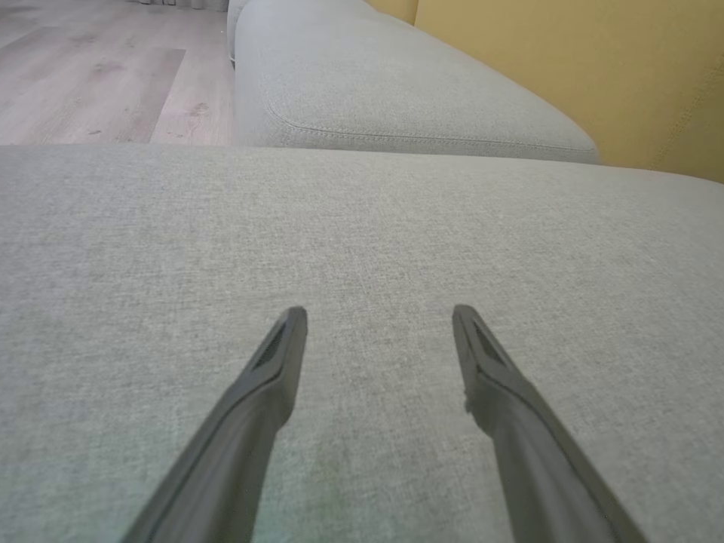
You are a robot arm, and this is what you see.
Measure pixel x=32, y=182 to the yellow backrest at x=612, y=68, straight line. Roughly is fine.
about 80 cm
Depth-wise, which is further back, pixel x=56, y=351 or pixel x=562, y=119?
pixel x=562, y=119
110 cm: is the yellow backrest at x=612, y=68 farther than that from the camera?
no
Pixel x=665, y=469 — depth? Roughly is fine.
about 12 cm
Is pixel x=388, y=440 farther from the camera than pixel x=32, y=182?
no
